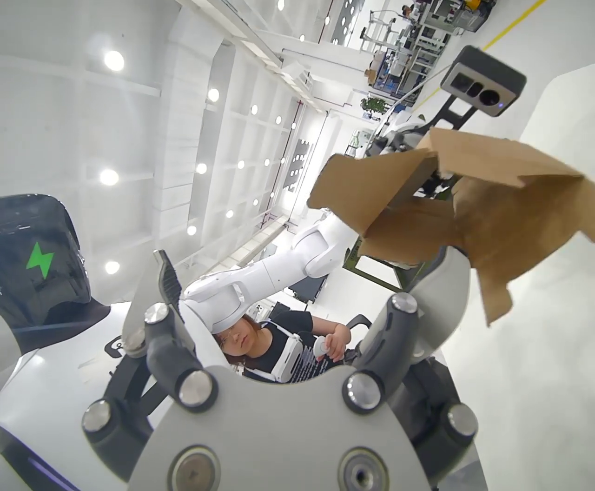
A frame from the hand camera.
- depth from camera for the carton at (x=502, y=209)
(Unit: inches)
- 5.5 in
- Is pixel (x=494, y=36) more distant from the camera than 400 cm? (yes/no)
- No
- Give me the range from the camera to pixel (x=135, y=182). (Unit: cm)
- 364.2 cm
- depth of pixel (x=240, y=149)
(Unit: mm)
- 4860 mm
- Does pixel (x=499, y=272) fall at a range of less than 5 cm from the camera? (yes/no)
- No
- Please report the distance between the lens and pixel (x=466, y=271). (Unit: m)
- 0.077 m
